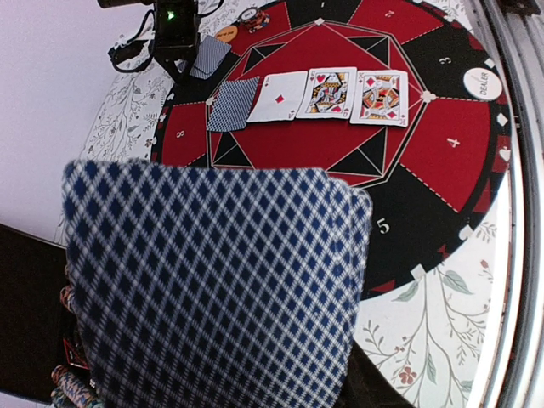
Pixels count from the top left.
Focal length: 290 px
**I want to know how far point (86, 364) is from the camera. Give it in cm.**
33

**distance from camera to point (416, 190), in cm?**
25

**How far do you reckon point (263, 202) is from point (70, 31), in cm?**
67

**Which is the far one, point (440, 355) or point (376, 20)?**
point (376, 20)

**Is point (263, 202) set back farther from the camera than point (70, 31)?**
No.

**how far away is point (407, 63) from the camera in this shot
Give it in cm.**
30

